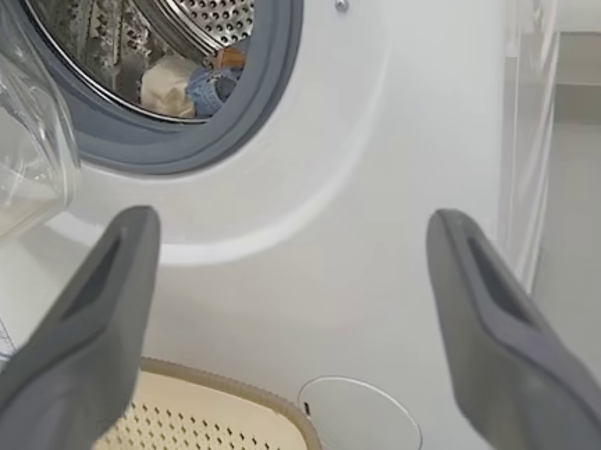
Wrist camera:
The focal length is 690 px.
Of the two, the spot at (141,177) and the spot at (134,93), the farther is the spot at (134,93).
Of the two, the spot at (507,306) and the spot at (598,164), the farther is the spot at (598,164).
Of the two, the spot at (479,192) and the spot at (160,175), the farther is the spot at (160,175).
A straight line from the spot at (134,93) to the spot at (598,164) would be 76 centimeters long.
The photo places the spot at (111,13) at a depth of 79 centimeters.
